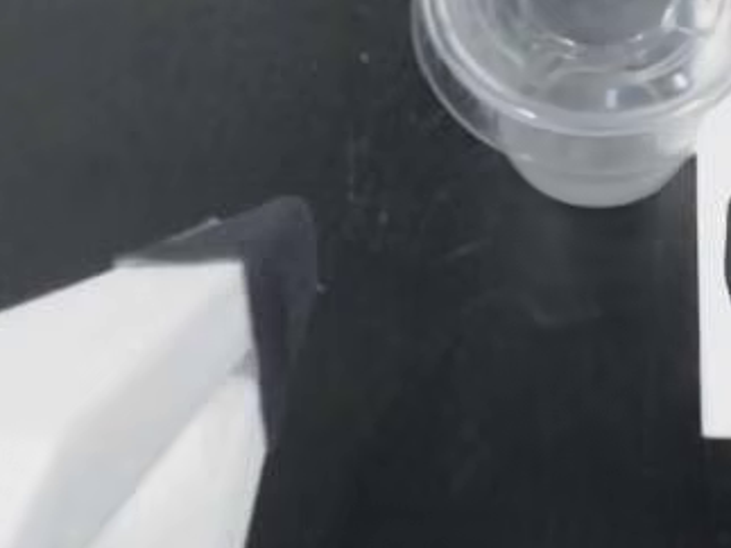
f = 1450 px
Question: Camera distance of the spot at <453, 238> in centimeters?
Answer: 19.1 centimeters

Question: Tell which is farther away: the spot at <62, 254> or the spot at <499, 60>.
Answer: the spot at <62, 254>

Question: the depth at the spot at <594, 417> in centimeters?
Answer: 17.8 centimeters

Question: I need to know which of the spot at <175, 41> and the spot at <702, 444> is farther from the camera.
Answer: the spot at <175, 41>

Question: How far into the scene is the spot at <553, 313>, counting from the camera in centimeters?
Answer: 18.4 centimeters

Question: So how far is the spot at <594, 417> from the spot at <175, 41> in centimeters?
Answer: 8.2 centimeters

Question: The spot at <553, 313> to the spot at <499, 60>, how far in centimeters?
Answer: 3.7 centimeters

